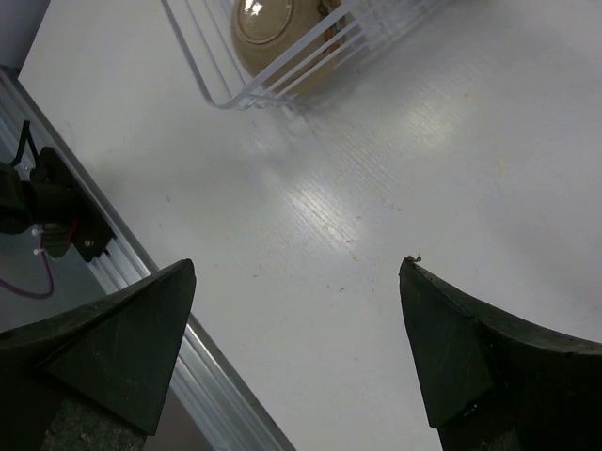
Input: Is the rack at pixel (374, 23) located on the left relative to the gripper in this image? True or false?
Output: false
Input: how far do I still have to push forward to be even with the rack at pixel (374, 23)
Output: 305 millimetres
